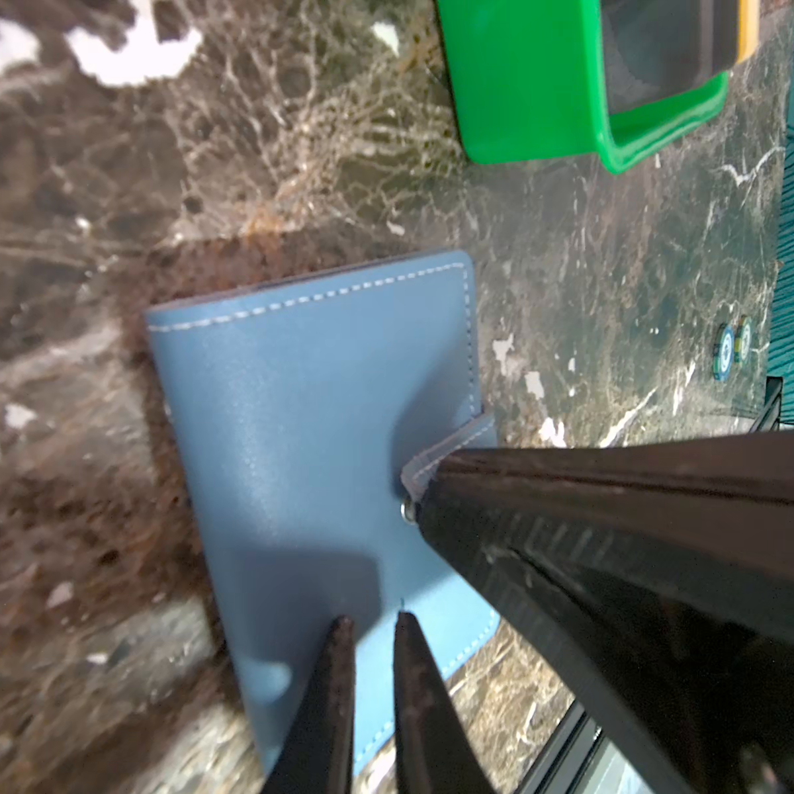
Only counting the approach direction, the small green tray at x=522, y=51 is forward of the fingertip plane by 2.1 in.
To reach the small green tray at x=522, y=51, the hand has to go right.
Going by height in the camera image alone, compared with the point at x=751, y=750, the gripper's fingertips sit higher.
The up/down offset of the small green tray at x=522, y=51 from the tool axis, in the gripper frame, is 4.1 in up.
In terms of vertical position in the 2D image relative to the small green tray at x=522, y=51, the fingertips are further down.
